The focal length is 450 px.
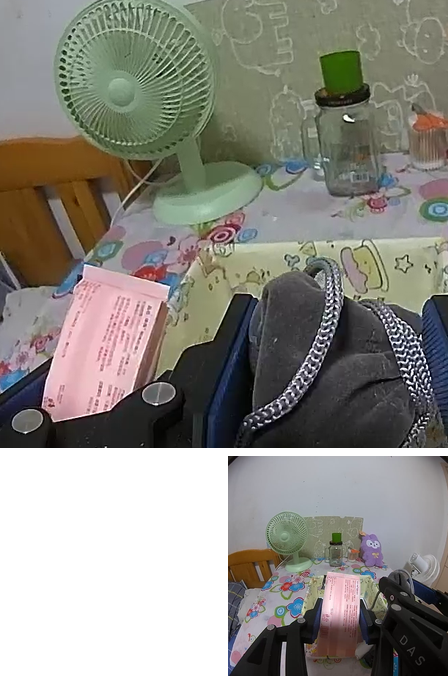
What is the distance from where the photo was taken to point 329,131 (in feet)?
1.80

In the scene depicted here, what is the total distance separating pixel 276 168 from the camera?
72.9 centimetres

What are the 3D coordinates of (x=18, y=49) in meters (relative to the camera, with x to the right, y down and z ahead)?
(-0.436, -0.328, 0.799)

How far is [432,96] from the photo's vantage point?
613 millimetres

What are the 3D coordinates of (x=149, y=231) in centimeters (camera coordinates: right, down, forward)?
(-10.9, 1.1, 65.5)

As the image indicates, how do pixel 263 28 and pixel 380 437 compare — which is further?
pixel 263 28

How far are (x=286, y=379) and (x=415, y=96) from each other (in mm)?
638

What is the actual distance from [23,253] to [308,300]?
109.5 cm

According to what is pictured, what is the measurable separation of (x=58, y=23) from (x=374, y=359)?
32.93 inches

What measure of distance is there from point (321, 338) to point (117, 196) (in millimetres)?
839

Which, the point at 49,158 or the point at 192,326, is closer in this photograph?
the point at 192,326

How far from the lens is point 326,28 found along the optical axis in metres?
0.61

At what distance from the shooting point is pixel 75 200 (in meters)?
0.91

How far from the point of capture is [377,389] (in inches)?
3.70

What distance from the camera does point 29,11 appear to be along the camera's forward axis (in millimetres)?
750

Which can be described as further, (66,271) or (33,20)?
(66,271)

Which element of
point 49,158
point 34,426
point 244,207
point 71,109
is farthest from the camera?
point 49,158

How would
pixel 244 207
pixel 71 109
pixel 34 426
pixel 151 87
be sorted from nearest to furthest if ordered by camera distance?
pixel 34 426, pixel 151 87, pixel 71 109, pixel 244 207

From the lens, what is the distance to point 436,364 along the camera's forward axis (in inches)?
3.68

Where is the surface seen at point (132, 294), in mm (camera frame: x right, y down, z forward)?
(-30, 22, 143)

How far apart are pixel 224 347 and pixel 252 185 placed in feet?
1.91

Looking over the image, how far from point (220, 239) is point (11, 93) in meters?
0.60

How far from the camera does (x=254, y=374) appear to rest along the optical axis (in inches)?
4.07
